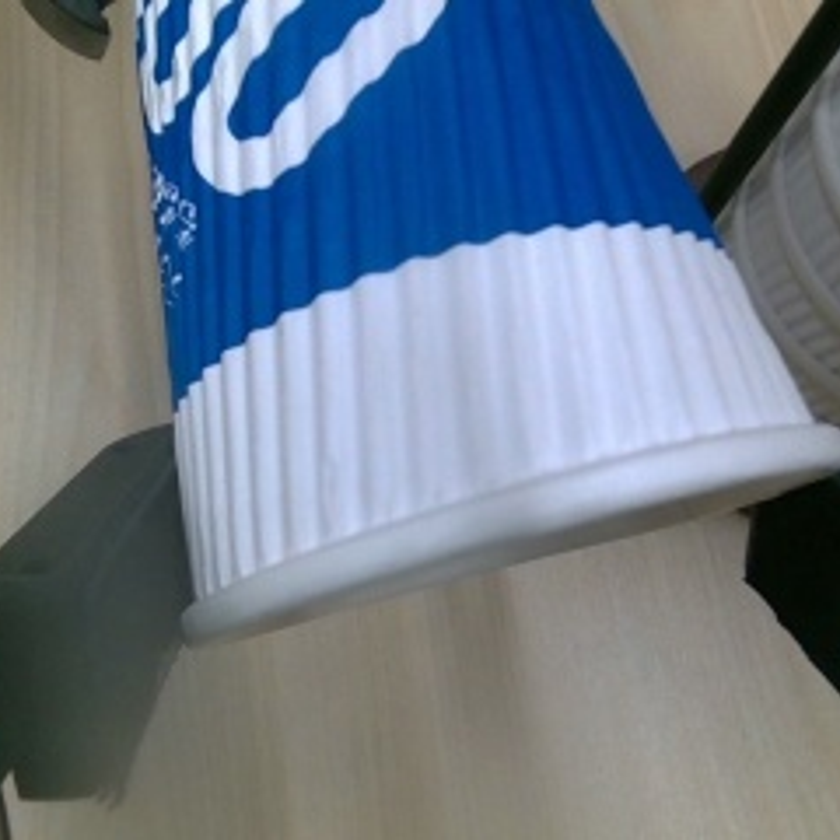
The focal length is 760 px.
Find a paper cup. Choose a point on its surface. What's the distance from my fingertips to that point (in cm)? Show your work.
Where the fingertips would meet: at (467, 477), depth: about 11.2 cm
Paper cup: at (484, 386), depth: about 5.4 cm
Ahead = object depth - fingertip depth = 5.4 - 11.2 = -5.8 cm
Right of the fingertips: about -0.3 cm
Down from the fingertips: about -1.1 cm
Total distance = sqrt(ahead^2 + right^2 + down^2) = sqrt((-5.8)^2 + (-0.3)^2 + (-1.1)^2) = 5.9 cm
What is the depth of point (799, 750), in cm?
16.5
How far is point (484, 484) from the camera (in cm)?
5.2
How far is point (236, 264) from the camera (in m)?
0.064
